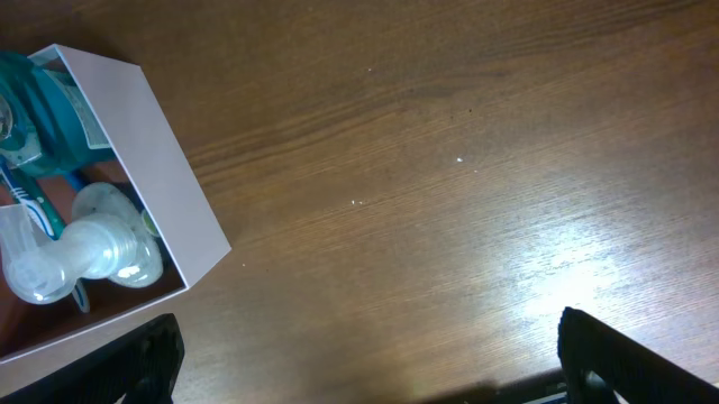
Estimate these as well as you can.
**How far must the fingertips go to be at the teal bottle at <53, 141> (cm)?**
24.3 cm

